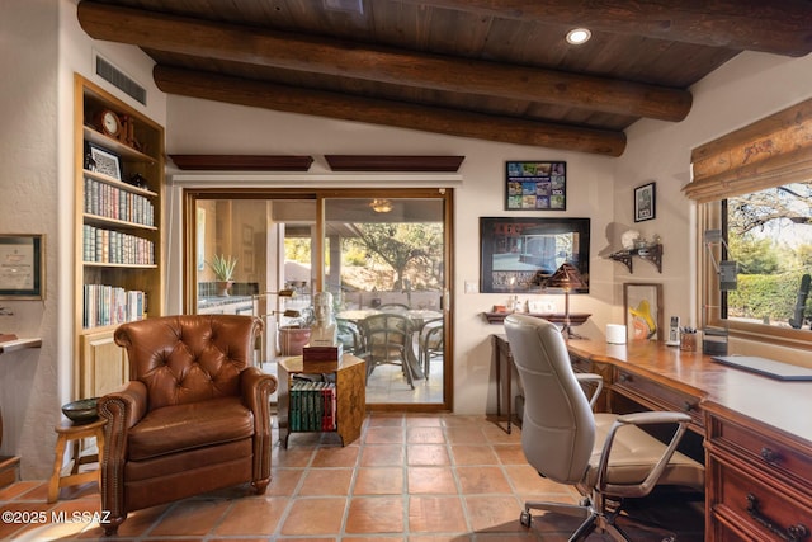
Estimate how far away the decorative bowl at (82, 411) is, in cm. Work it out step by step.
Edge pixels: (61, 412), (98, 408)
Actual size ~ 20.9 cm
Size in pixels = sqrt((98 - 61)**2 + (412 - 408)**2) = 37 px
Focal length ~ 380 px
Distance = focal length * actual size / size in pixels = 380 * 20.9 / 37 = 214.6 cm
